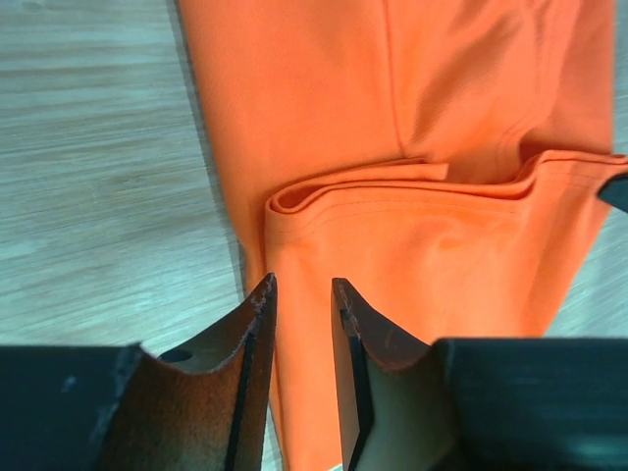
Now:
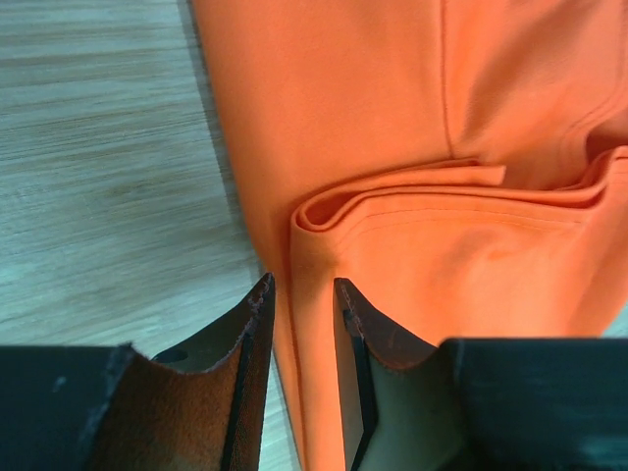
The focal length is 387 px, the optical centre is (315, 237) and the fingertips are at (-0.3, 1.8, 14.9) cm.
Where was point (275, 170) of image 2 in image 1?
[252, 165]
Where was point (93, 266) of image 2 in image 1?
[96, 244]
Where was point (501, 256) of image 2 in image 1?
[452, 246]
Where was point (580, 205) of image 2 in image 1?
[514, 197]
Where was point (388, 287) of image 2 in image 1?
[353, 271]
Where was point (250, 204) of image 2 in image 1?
[231, 194]
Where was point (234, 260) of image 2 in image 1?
[217, 243]
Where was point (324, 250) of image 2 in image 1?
[295, 234]
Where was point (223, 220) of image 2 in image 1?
[208, 207]
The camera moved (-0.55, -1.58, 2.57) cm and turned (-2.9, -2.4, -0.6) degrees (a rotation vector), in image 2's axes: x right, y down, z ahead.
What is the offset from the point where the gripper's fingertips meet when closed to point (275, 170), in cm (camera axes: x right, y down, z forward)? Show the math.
Match in image 1: (252, 165)
Lens distortion: small
With the camera's turn undone = (252, 165) rotated by (2.9, 2.4, 0.6) degrees = (269, 144)
Parallax in y = 144 - 170 = -26 px
Pixels from centre = 144 - 237 = -93 px
Depth = (focal length * move down - pixels from centre * move ahead) / parallax = (387 * (-1.58) - (-93) * 2.57) / (-26) = (-611.46 - (-239.01)) / (-26) = -372.45 / (-26) = 14.3 cm
Right of the camera = (x - centre x) * depth / focal length = (275 - 315) * 14.3 / 387 = -1.5 cm
Down from the camera = (y - centre y) * depth / focal length = (170 - 237) * 14.3 / 387 = -2.5 cm
Offset = (right, down, depth) - fingertips = (-1.5, -2.5, 14.3) - (-0.3, 1.8, 14.9) = (-1.2, -4.3, -0.6) cm
Is that point where the fingertips would close? no
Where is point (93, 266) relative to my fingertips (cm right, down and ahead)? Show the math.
Match in image 1: (96, 244)
Lens distortion: small
With the camera's turn undone = (96, 244) rotated by (2.9, 2.4, 0.6) degrees = (117, 222)
Parallax in y = 222 - 266 = -44 px
Pixels from centre = 222 - 237 = -15 px
Depth = (focal length * move down - pixels from centre * move ahead) / parallax = (387 * (-1.58) - (-15) * 2.57) / (-44) = (-611.46 - (-38.55)) / (-44) = -572.91 / (-44) = 13.0 cm
Right of the camera = (x - centre x) * depth / focal length = (93 - 315) * 13.0 / 387 = -7.5 cm
Down from the camera = (y - centre y) * depth / focal length = (266 - 237) * 13.0 / 387 = 1.0 cm
Offset = (right, down, depth) - fingertips = (-7.5, 1.0, 13.0) - (-0.3, 1.8, 14.9) = (-7.2, -0.8, -1.9) cm
Is that point where the fingertips would close? no
